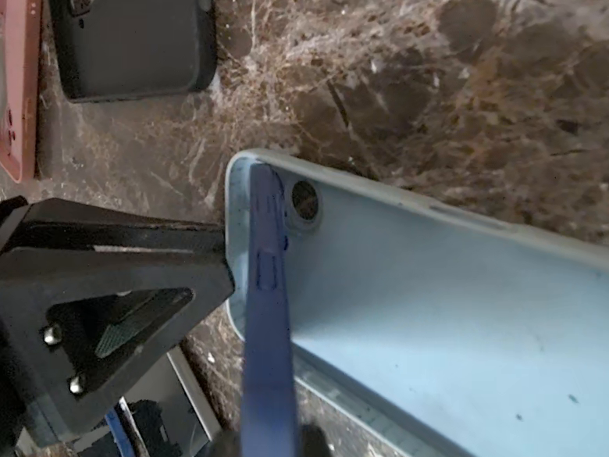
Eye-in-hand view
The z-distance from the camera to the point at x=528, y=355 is 14.2cm.
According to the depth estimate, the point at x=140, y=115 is 26.4cm from the camera.
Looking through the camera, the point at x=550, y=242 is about 13.2cm away.
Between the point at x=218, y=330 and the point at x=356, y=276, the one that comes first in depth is the point at x=356, y=276.
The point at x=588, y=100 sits 12.2cm from the camera.
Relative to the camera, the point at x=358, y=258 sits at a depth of 17.3cm.
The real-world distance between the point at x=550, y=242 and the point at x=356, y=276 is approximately 6.2cm.
